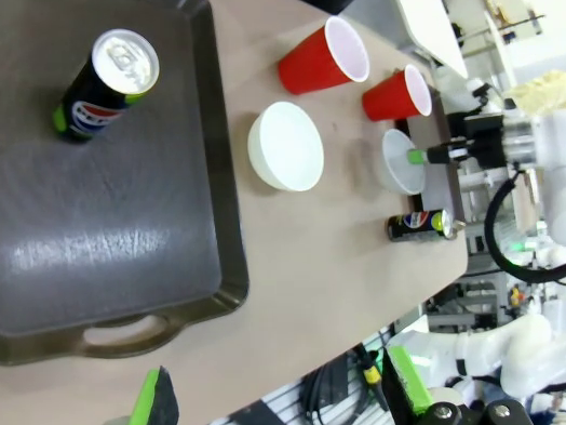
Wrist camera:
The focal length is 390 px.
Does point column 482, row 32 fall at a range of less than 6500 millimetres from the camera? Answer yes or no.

Yes

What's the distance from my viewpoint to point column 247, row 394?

435 millimetres

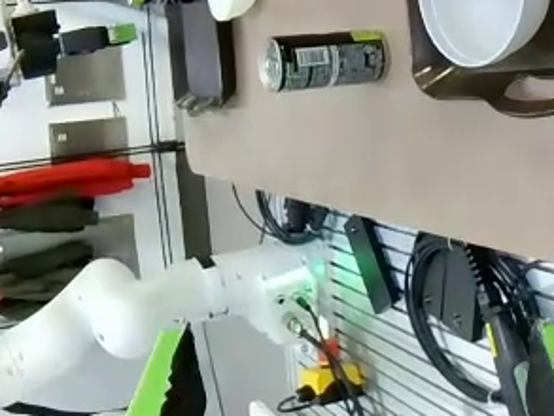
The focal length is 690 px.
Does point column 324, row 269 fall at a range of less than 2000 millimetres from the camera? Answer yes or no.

Yes

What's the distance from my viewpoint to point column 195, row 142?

1263 millimetres

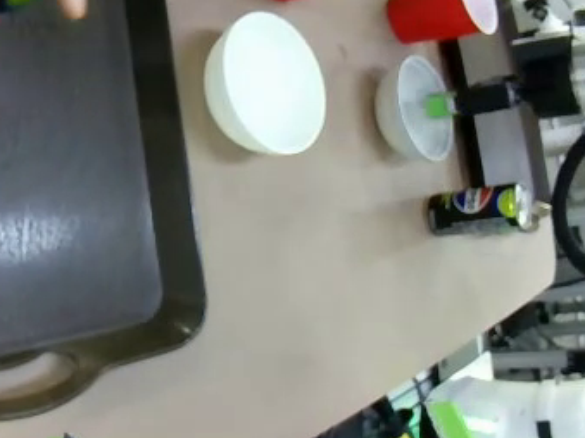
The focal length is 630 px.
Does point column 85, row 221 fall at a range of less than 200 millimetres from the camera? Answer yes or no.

No

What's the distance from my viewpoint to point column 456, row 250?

749 millimetres

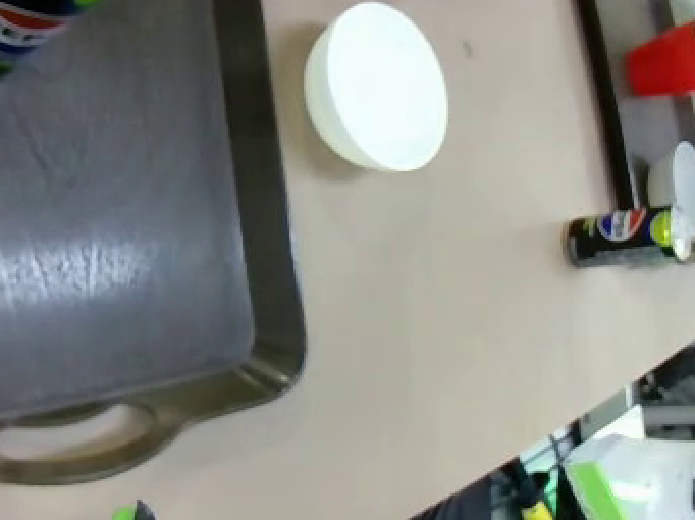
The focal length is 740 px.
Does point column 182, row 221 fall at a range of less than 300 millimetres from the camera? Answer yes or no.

No

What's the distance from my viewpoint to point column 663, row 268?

853 millimetres

